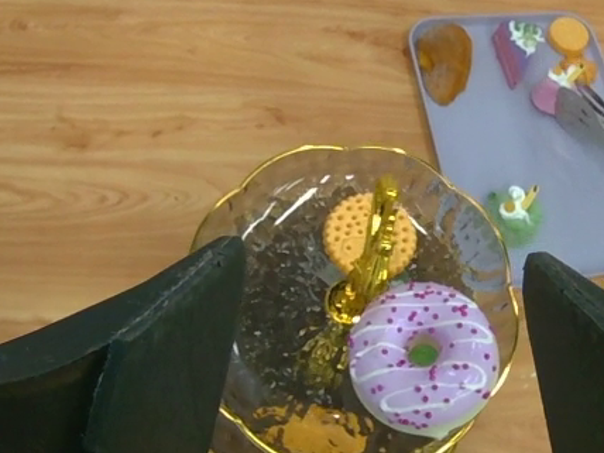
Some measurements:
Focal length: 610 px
If the robot kept only the left half of the image, would the part of the lilac tray @ 501,144 still be visible?
Answer: No.
Suppose someone pokes the purple donut so it slides right in the picture; does it go toward the centre or away from the centre of the frame?
Answer: Away from the centre.
